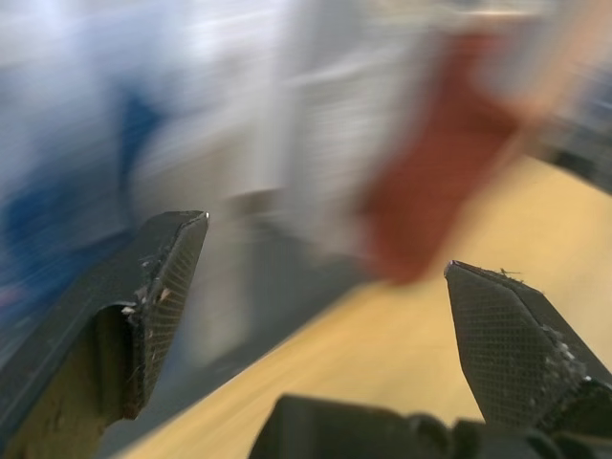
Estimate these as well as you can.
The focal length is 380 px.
Guess how far the point at column 481, row 315 is from the lens. Measure in centimetres. Number only.
Answer: 8.7
If I'm looking through this camera, how far away is the point at column 520, row 421? Measure in centimetres. Number only.
Answer: 7.0
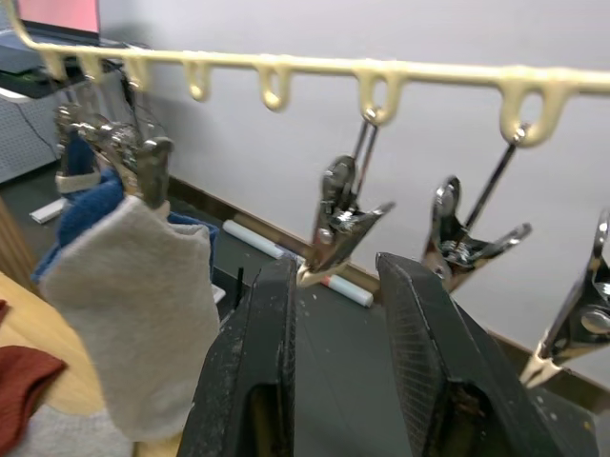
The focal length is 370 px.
Guess how far the point at column 109, row 315 is from the lens. Measure in centimetres. Number only.
Answer: 21.0
If I'm looking through this camera, how far away is the point at column 548, row 83? Measure in centimetres. Number only.
Answer: 12.1
